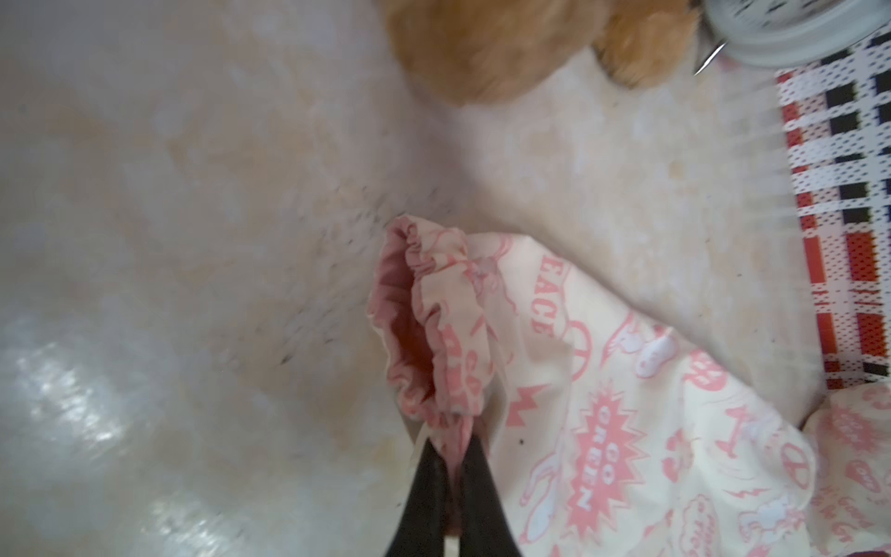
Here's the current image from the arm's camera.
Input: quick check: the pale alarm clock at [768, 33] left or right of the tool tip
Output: right
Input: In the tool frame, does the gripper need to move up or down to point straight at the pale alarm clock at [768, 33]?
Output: up
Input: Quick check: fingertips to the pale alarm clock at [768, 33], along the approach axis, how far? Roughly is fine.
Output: about 7 in
